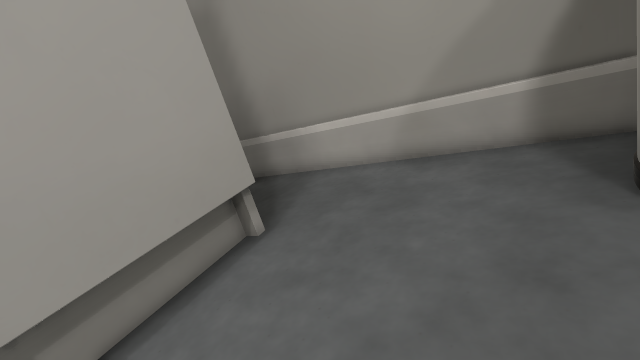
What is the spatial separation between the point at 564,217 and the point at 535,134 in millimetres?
238

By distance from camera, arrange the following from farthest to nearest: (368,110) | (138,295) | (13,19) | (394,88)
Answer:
(368,110) > (394,88) > (138,295) > (13,19)

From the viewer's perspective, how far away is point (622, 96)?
1.461 ft

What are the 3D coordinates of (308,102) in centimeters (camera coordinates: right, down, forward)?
(-2.5, -16.6, 70.3)

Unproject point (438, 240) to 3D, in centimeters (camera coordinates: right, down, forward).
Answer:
(12.7, 6.5, 35.1)

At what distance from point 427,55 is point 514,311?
0.44m

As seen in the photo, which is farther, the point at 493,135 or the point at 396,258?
the point at 493,135

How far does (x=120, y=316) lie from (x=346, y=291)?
9.72 inches

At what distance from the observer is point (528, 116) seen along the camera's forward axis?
507 millimetres

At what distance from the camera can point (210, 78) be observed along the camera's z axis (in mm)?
425

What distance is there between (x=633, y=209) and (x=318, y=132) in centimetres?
51.4

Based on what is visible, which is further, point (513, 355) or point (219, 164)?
point (219, 164)

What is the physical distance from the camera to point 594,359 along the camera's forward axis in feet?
0.63

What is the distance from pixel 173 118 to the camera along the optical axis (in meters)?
0.38

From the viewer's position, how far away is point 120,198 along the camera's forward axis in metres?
0.32

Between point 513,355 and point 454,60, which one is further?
point 454,60

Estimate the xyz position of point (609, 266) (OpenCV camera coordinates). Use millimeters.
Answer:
(222, 66, 252)

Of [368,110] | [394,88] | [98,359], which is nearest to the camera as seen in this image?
[98,359]

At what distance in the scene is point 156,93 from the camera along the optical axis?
362 mm

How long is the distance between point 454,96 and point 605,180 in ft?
0.83

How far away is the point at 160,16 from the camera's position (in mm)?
374

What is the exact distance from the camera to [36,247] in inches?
10.45

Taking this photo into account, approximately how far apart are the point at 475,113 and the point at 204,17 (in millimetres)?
613
